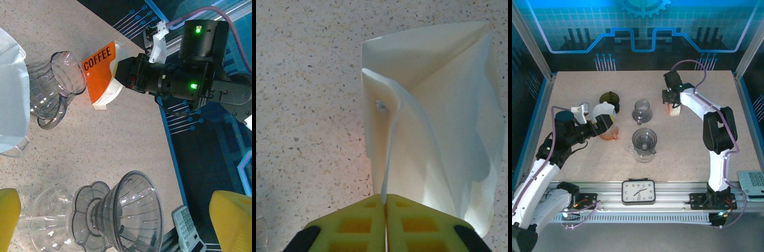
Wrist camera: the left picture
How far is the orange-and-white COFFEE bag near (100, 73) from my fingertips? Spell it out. forty-two centimetres
